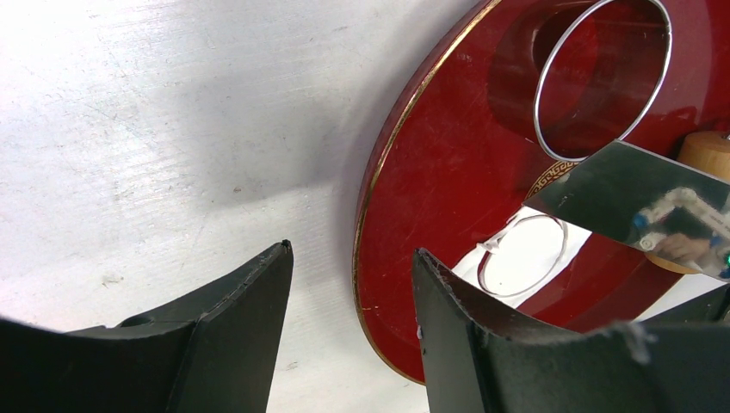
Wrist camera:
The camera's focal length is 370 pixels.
<question>What's the horizontal offset of the small wooden cylinder from the tool tip in this view, in cm?</question>
<answer>right: 21.9</answer>
<question>Ignoring left-right and up-down, how far ahead of the fingers along the approach axis is the small wooden cylinder, in cm?</question>
<answer>9.8</answer>
